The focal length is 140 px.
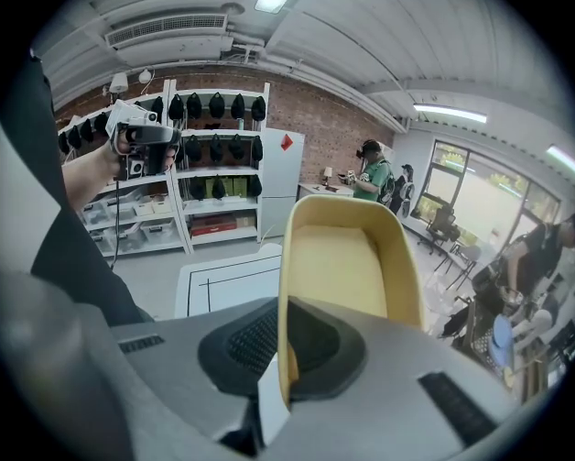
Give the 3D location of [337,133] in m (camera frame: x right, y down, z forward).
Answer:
(0.967, -1.866, 2.258)

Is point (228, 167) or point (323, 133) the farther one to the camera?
point (323, 133)

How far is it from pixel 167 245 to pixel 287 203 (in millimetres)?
1725

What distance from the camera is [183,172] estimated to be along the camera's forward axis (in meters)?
1.204

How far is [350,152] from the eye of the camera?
102.32 inches

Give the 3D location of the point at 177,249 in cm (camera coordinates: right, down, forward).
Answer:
(-150.9, 26.7, 158.4)

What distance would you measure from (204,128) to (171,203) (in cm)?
88.0

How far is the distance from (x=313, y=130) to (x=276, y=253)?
2378 millimetres

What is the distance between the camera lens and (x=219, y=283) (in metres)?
0.485

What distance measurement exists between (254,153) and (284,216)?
978 millimetres

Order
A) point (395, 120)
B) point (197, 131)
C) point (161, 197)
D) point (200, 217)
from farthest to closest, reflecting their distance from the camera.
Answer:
point (395, 120) → point (200, 217) → point (161, 197) → point (197, 131)

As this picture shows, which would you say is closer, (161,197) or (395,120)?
(161,197)

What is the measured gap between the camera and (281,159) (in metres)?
1.571

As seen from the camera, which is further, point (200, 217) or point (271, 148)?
point (200, 217)

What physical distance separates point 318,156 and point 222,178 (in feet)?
5.785

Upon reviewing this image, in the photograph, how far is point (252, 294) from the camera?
46.9 cm

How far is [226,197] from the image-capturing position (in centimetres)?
172.1

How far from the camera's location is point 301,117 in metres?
1.887

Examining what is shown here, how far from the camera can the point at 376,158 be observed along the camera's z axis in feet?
4.073

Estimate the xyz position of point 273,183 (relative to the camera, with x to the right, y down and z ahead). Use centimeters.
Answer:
(-18.1, -59.8, 170.7)

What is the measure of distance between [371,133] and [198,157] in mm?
3496

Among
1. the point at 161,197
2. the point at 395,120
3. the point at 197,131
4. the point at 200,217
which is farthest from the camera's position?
the point at 395,120

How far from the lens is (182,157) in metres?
1.084
